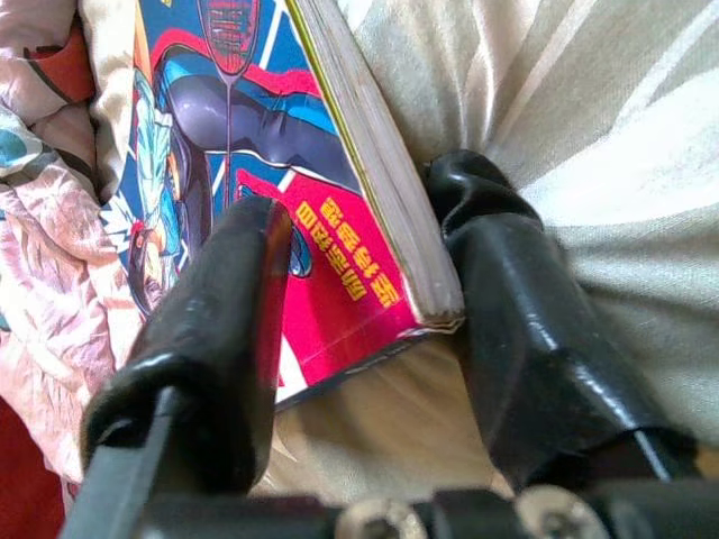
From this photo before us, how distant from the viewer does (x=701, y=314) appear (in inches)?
2.56

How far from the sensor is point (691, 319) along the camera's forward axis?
0.066 m

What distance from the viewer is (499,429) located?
66 millimetres

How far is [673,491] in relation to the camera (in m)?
0.053

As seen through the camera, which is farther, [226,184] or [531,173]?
[226,184]

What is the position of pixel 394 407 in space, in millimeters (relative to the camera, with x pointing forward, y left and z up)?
(110, -10, -35)

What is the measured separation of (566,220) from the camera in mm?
78

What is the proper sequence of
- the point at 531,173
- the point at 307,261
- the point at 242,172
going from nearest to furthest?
the point at 531,173
the point at 307,261
the point at 242,172

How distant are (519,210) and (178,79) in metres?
0.124

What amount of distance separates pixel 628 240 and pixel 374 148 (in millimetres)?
46

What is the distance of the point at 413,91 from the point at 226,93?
6.0cm

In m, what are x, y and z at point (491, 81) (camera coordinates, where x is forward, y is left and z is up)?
(0.083, -0.026, 0.035)

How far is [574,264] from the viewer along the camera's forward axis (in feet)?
0.246

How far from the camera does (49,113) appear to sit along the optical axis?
31.8cm

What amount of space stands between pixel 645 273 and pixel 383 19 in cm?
6.9

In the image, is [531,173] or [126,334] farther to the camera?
[126,334]

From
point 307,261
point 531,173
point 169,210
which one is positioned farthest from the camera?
point 169,210

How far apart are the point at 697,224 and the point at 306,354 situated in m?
0.082

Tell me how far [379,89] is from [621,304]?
0.061m

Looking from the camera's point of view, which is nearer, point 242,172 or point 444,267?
point 444,267

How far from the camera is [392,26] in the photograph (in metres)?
0.092

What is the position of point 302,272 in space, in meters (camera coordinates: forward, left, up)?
(0.107, 0.013, -0.002)

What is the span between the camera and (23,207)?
0.287 meters
